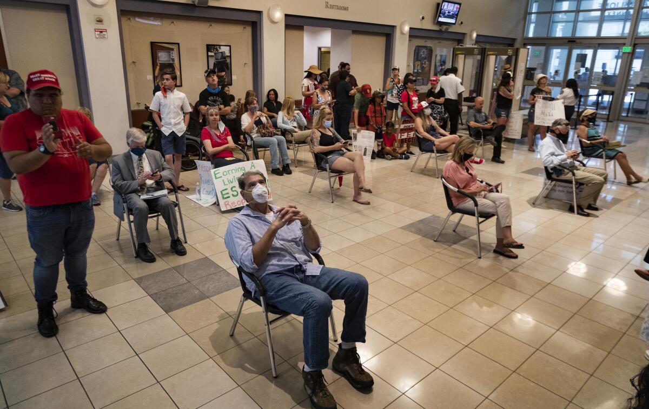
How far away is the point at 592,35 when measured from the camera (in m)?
15.4

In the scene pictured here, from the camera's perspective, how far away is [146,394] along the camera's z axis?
8.48ft

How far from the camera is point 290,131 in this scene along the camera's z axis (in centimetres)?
809

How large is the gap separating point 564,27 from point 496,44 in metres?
2.61

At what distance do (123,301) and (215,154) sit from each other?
2.56m

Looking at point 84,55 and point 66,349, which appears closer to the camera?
point 66,349

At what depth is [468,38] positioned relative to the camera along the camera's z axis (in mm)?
14250

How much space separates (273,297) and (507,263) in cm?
283

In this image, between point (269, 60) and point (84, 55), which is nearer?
point (84, 55)

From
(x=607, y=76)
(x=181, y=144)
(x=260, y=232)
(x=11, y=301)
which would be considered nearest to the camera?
(x=260, y=232)

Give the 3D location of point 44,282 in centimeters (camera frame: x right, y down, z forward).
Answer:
(-196, 54, 307)

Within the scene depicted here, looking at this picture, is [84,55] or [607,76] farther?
[607,76]

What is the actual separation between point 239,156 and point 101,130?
7.87 ft

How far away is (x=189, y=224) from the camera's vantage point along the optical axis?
17.2ft

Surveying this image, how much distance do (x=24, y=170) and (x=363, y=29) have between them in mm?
10104

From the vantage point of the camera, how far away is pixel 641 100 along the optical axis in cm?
1472

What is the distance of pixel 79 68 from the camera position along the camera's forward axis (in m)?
7.32

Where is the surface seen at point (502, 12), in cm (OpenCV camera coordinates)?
(618, -666, 1528)

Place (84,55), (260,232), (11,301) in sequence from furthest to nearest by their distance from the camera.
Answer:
(84,55), (11,301), (260,232)

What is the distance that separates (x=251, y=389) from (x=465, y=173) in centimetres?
312

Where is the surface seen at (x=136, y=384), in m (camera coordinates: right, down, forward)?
(-1.14, 1.09, 2.66)

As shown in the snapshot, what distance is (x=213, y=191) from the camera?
5.91m

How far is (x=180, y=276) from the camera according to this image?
4.00m
